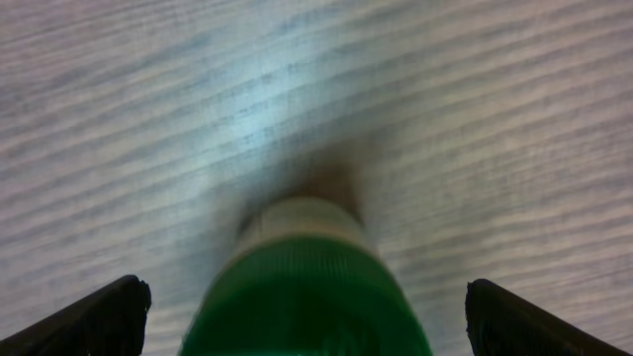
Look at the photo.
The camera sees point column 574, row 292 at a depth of seventeen centimetres.
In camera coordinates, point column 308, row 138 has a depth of fifteen centimetres.
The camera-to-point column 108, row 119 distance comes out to fifteen centimetres.
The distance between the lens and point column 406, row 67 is fifteen centimetres.
